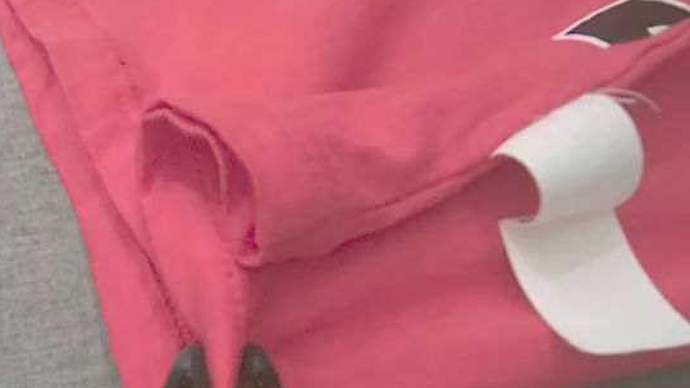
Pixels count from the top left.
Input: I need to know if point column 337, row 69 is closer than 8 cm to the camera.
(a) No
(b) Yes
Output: a
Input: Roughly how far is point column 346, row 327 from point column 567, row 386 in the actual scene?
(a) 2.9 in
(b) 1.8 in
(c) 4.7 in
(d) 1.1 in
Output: b
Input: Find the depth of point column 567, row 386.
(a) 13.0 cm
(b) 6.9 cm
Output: a
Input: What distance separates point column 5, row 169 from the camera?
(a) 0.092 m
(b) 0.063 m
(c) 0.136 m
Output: c
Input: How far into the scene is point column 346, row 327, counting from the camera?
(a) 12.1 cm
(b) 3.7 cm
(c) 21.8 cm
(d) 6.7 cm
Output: a
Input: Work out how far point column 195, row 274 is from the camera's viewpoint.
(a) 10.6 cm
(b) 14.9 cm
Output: a
